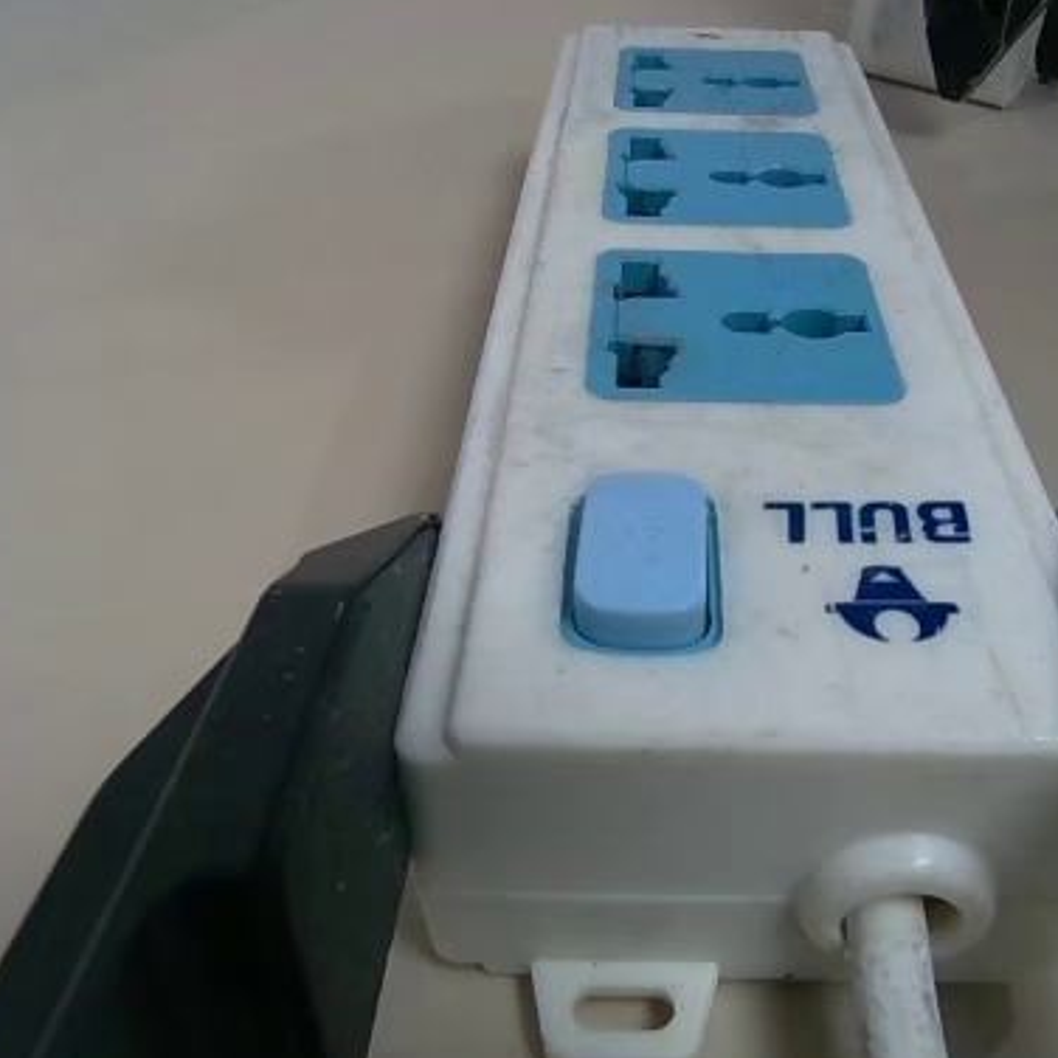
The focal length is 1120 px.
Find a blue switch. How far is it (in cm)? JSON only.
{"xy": [645, 538], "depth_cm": 9.1}
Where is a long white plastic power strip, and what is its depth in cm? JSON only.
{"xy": [763, 671], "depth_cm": 8.4}
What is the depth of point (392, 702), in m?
0.08
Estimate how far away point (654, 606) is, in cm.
8.5
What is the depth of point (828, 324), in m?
0.13
